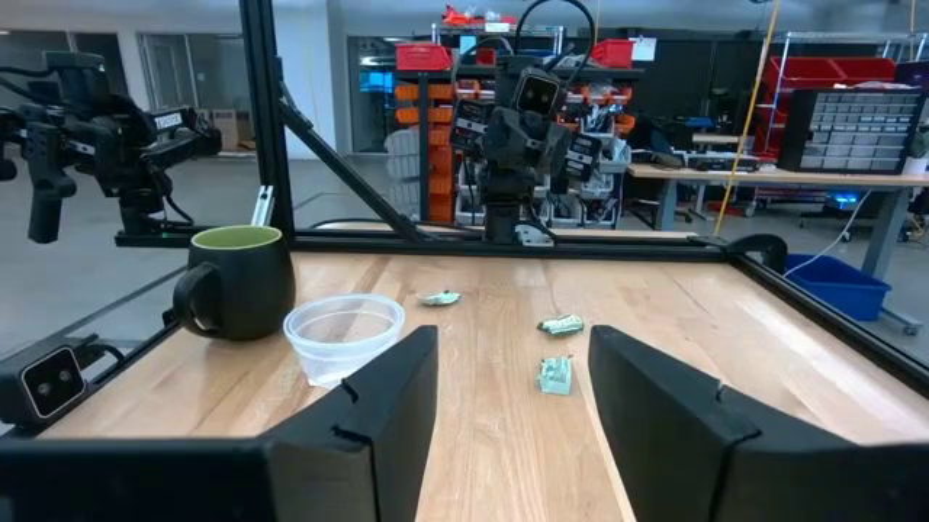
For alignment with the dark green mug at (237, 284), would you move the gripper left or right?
left

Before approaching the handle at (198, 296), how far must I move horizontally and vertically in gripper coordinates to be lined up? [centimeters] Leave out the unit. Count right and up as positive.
(-25.5, -12.0)

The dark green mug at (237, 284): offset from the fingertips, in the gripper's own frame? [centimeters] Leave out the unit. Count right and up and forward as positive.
(-22.8, -11.8, 30.8)

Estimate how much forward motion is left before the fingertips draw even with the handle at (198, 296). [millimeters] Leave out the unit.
287

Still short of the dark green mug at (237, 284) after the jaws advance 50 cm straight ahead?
no

